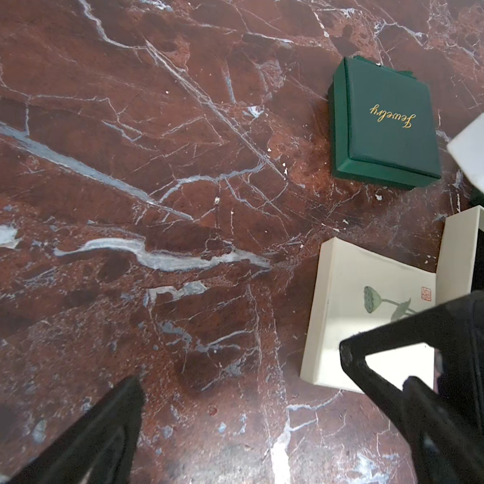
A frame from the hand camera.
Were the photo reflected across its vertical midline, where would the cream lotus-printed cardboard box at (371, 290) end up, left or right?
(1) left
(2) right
(1) left
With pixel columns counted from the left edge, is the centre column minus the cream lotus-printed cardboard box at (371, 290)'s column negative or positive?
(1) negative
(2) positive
(1) negative
